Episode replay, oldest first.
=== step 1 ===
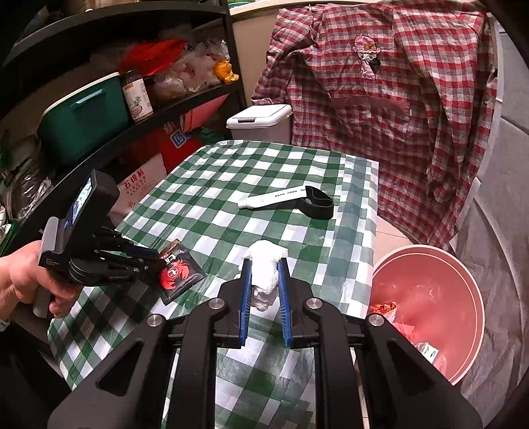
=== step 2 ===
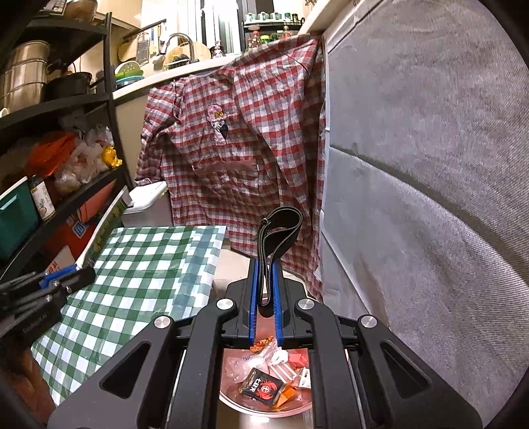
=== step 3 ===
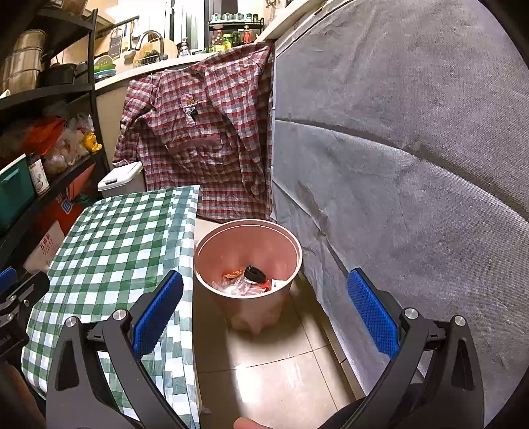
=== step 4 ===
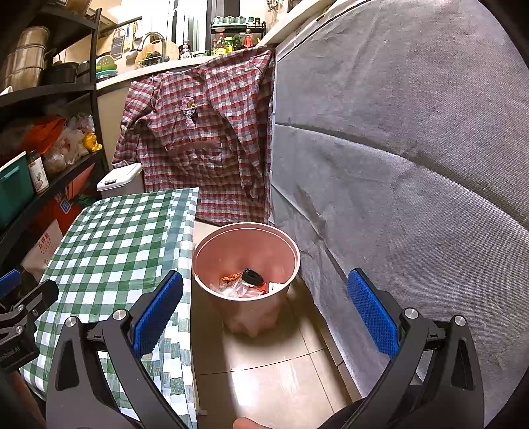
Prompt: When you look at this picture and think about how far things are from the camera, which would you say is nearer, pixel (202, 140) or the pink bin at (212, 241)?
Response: The pink bin at (212, 241)

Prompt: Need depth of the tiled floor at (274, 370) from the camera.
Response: 17.5 in

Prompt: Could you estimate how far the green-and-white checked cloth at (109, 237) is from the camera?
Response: 17.0 in

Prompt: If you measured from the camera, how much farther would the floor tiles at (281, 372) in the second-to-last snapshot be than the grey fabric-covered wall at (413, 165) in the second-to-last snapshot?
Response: 11.3 in

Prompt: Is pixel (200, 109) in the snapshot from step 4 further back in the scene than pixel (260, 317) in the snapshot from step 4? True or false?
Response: True

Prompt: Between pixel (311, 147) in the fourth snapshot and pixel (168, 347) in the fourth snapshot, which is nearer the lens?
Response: Pixel (168, 347) in the fourth snapshot

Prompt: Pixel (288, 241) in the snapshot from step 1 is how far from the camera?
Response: 11.1 in

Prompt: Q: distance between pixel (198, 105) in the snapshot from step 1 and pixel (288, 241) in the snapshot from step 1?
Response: 22.0 in

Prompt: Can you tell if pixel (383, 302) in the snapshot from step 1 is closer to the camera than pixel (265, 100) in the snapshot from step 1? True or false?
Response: True

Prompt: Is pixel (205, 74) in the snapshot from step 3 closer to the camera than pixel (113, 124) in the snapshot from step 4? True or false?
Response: True

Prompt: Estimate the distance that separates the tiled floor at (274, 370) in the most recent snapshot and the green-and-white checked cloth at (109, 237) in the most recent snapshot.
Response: 22.9 in

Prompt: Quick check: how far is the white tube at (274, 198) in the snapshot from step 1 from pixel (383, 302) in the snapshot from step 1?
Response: 12.9 in

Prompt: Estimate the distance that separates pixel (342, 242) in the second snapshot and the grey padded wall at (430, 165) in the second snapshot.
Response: 9.6 in

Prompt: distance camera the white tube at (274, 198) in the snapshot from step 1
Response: 12.9 in

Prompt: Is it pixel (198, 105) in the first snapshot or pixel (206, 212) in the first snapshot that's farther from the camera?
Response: Pixel (198, 105) in the first snapshot

